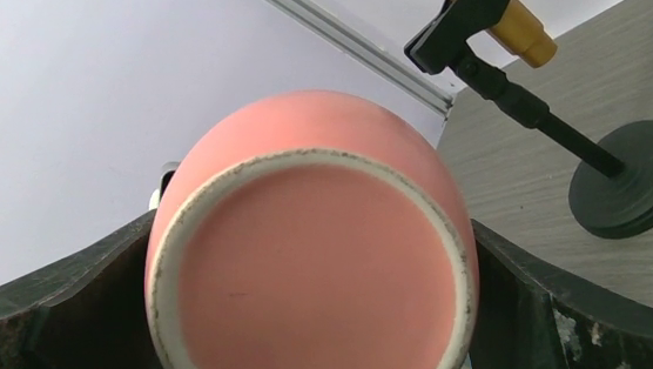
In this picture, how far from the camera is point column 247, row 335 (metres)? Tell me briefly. That's 0.102 m.
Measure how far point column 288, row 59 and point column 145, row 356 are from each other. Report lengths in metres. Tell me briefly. It's about 0.752 m.
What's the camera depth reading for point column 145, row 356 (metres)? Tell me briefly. It's roughly 0.126 m from the lens.
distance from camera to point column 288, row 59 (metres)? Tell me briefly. The camera is 0.835 m from point column 288, row 59.
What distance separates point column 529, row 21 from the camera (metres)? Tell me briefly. Looks like 0.369 m.
